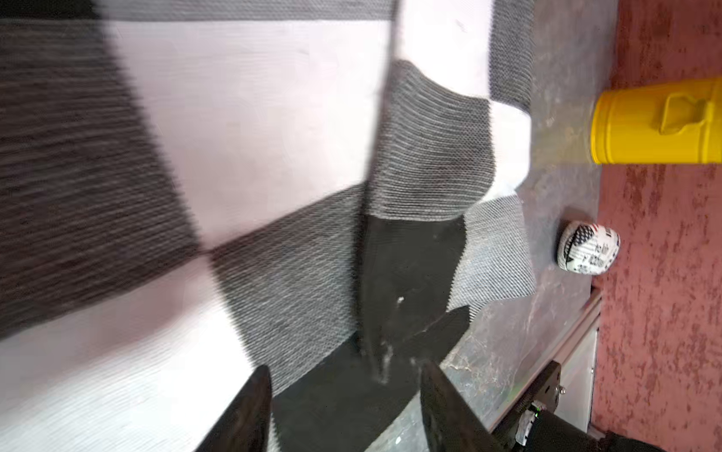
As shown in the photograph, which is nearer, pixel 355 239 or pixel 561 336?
pixel 355 239

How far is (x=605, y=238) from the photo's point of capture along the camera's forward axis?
1.192ft

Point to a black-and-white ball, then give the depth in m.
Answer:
(587,246), 0.347 m

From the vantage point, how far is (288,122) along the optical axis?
0.12 meters

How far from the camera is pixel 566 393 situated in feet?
1.54

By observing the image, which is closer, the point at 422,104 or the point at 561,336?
the point at 422,104

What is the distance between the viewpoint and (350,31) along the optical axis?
135 millimetres

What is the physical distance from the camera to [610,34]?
0.39 metres

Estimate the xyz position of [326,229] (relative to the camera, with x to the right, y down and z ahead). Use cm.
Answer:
(-1.8, 0.1, 14.8)

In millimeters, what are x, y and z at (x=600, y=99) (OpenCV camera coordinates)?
(316, -157, 389)

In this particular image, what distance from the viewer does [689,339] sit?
475 mm

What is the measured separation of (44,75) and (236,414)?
0.10 metres

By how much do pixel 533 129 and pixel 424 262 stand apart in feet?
0.64

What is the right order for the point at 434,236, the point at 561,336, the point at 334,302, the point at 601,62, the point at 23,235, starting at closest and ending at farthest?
the point at 23,235
the point at 334,302
the point at 434,236
the point at 601,62
the point at 561,336

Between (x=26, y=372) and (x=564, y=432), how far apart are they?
433 mm

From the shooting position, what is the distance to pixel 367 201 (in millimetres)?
158

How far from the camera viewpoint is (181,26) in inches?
3.74

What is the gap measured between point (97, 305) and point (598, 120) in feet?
1.69
